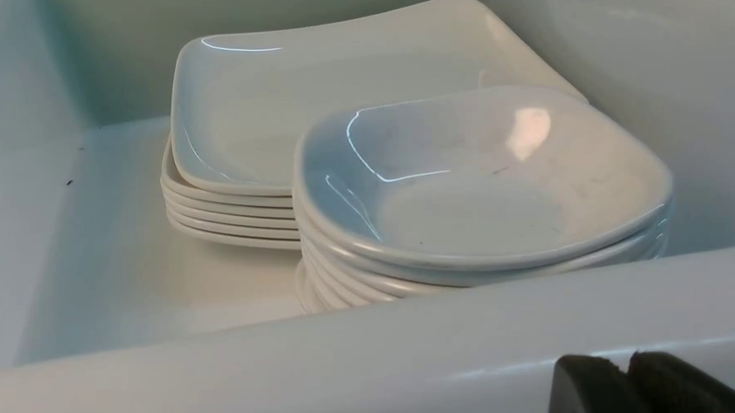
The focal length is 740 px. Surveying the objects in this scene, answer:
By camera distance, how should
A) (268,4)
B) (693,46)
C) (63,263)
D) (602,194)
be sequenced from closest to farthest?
(602,194)
(693,46)
(63,263)
(268,4)

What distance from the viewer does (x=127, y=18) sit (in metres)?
0.569

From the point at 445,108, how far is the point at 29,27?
345mm

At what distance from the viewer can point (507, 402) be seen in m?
0.148

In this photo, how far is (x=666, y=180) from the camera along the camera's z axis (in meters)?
0.251

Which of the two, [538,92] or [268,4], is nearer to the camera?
[538,92]

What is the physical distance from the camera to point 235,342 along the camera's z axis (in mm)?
154

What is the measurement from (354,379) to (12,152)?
368mm

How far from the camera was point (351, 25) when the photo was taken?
22.32 inches

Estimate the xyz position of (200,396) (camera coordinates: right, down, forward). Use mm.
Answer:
(-33, 37, 143)

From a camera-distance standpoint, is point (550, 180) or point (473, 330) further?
point (550, 180)

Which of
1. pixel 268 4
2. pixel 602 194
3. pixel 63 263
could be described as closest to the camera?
pixel 602 194

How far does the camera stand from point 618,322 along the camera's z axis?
153 millimetres

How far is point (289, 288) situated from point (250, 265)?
1.36 inches

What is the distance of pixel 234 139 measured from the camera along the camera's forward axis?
1.481ft

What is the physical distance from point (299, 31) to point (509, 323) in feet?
1.462

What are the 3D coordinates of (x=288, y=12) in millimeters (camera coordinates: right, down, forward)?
(-63, -154, 591)

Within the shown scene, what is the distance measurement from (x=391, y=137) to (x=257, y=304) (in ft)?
0.406

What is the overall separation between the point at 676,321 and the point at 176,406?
0.100 metres

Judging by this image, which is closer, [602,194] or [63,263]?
[602,194]

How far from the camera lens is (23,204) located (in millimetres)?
439

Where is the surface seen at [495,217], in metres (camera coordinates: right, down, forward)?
(0.049, 0.004, 0.287)

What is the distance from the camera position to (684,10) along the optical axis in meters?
0.353
